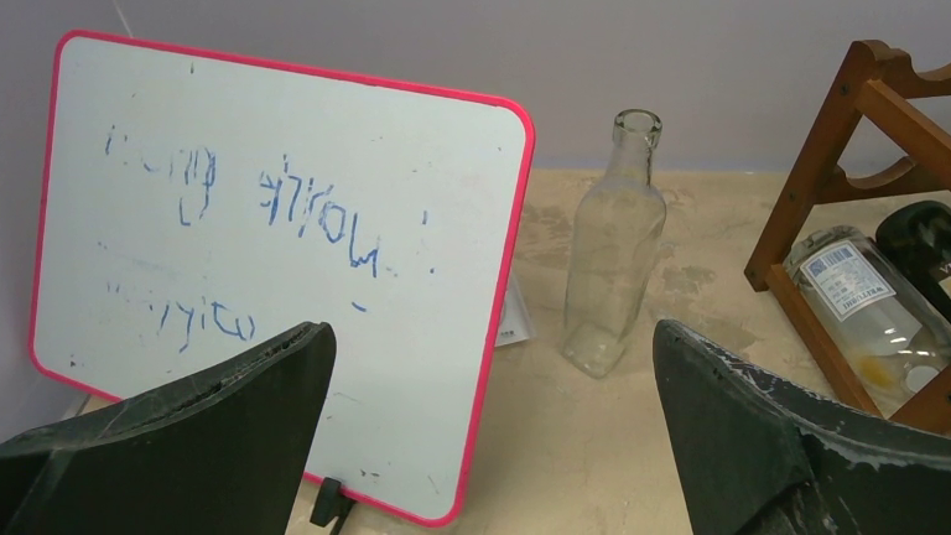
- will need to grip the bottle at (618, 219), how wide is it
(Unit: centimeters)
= 6.3
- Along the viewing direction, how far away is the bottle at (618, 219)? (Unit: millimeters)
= 369
